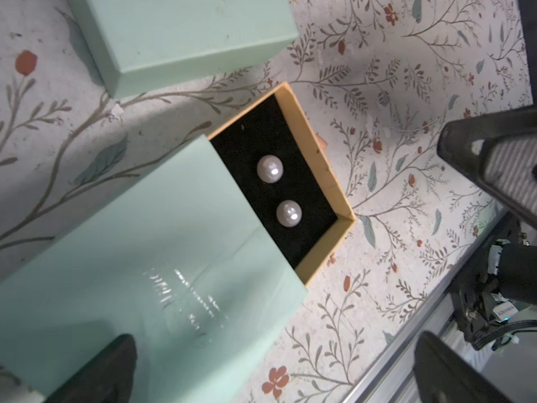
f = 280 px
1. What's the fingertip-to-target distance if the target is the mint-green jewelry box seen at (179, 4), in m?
0.127 metres.
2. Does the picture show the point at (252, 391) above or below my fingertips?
Below.
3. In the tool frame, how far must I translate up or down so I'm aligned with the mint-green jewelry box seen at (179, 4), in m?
0.098 metres up.
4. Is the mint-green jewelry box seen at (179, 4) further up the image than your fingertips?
Yes.
